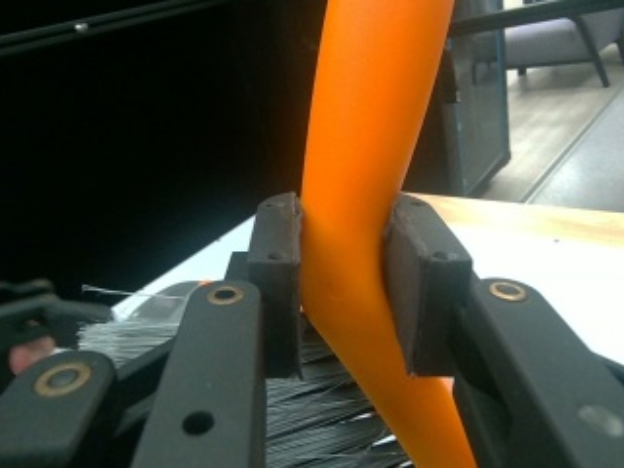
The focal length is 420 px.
What depth would a depth sensor at the camera report for the spot at pixel 582,110?
102.1 inches

Distance from the spot at pixel 585,316 to the spot at pixel 156,26?
47.7 inches

Estimate how far from the lens the spot at pixel 51,106 is.
39.9 inches

How much is the distance from the spot at pixel 51,106 to the spot at pixel 582,110?
110.9 inches

Which has the larger distance to the camera, the spot at pixel 420,309 or the spot at pixel 219,428?
the spot at pixel 420,309

